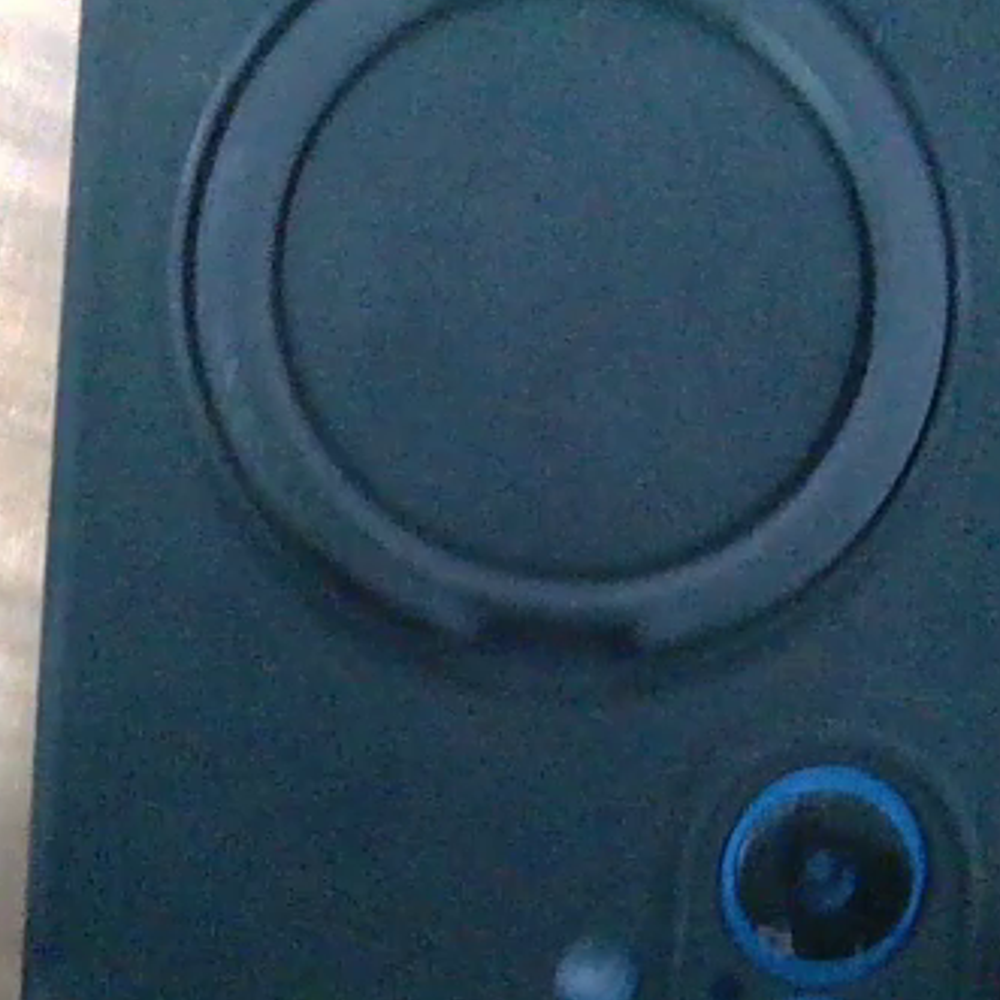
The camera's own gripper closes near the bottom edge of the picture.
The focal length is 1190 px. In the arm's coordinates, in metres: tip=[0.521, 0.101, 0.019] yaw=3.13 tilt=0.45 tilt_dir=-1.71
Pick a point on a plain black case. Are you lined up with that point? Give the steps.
Plain black case: pixel (330, 829)
Where the gripper would land: (479, 997)
Gap right in the picture ≈ -0.011 m
Gap up in the picture ≈ 0.016 m
Picture right, in the arm's axes = (cos(yaw), sin(yaw)) = (cos(3.13), sin(3.13)) = (-1.000, 0.012)
Picture up, in the arm's axes = (-sin(yaw), cos(yaw)) = (-0.012, -1.000)
Move = gap right × picture right + gap up × picture up = -0.011 × (-1.000, 0.012) + 0.016 × (-0.012, -1.000) = (0.011, -0.016) m
New position = tip + move = (0.521, 0.101) + (0.011, -0.016) = (0.532, 0.085) m
Length of the move = √(0.011² + (-0.016)²) = 0.019 m
Lined up (within 0.02 m)? 0.019 < 0.02, so yes
